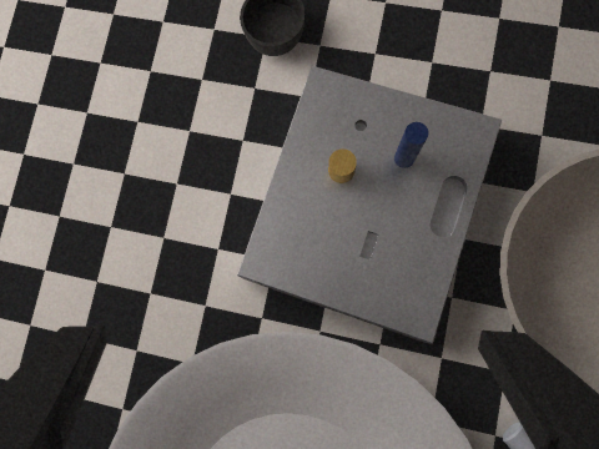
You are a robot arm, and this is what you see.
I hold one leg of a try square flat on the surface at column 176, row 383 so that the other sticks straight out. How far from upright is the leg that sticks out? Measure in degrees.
31 degrees

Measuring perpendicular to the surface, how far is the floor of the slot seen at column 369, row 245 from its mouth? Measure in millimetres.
3 millimeters

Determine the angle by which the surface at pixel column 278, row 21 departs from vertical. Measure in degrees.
90 degrees

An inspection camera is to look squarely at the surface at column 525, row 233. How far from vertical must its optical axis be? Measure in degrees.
50 degrees

